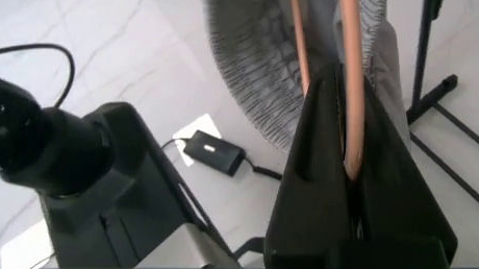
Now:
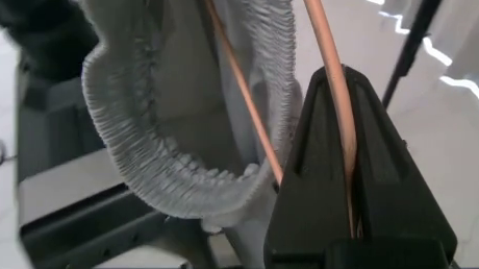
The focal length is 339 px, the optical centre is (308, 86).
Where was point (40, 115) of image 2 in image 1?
[73, 240]
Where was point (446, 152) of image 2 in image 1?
out of view
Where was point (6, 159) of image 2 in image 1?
hidden
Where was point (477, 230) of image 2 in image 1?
out of view
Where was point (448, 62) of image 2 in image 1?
out of view
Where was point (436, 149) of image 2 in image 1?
out of view
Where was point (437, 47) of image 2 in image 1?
out of view
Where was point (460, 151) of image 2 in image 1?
out of view
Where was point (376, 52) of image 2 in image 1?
out of view
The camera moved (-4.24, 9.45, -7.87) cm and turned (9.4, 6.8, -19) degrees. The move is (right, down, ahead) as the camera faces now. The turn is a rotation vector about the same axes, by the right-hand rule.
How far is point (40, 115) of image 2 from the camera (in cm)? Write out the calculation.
In image 1: (73, 240)
Lens distortion: small
Without the rotation = (73, 240) rotated by (-9.4, -6.8, 19) degrees = (-71, 221)
Disparity in x = -71 - 40 = -111 px
Pixels from centre = -71 - 308 = -379 px
Depth = (focal length * move right - pixels from centre * move ahead) / disparity = (339 * (-4.24) - (-379) * (-7.87)) / (-111) = (-1437.36 - 2982.73) / (-111) = -4420.09 / (-111) = 39.8 cm
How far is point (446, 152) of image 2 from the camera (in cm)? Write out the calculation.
In image 1: out of view, so can't triangulate
Depth by eye ≈ 129.6 cm
